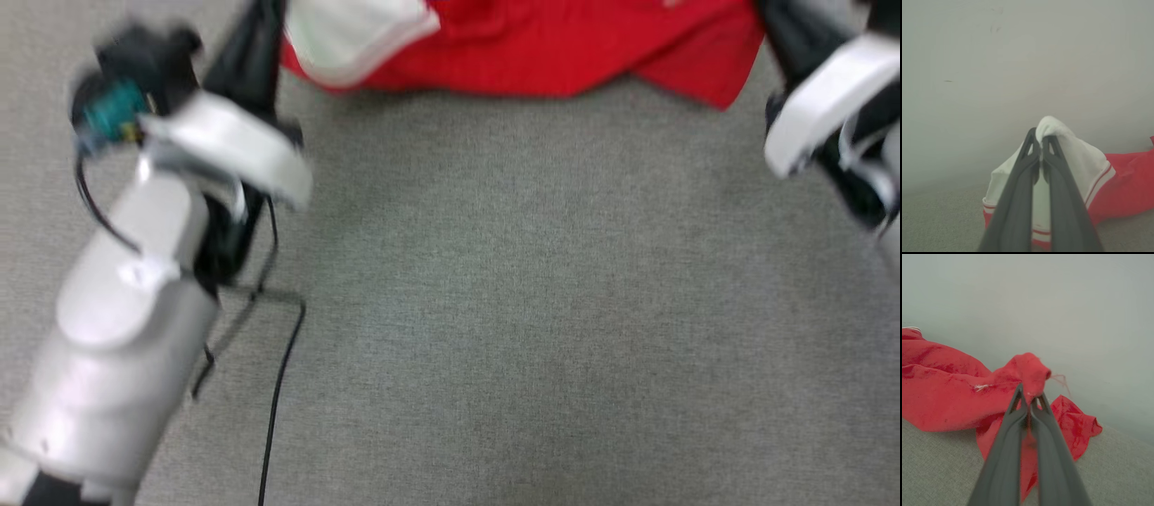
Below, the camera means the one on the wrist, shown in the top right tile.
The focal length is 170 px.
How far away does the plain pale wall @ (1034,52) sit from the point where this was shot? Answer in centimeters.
36.9 cm.

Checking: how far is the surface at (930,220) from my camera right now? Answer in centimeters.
26.7 cm.

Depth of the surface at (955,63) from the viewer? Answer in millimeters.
368 mm.

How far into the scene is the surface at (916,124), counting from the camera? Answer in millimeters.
422 mm.

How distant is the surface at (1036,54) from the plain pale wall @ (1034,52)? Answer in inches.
0.3 in.

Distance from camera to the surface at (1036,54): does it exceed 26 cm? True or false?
True.

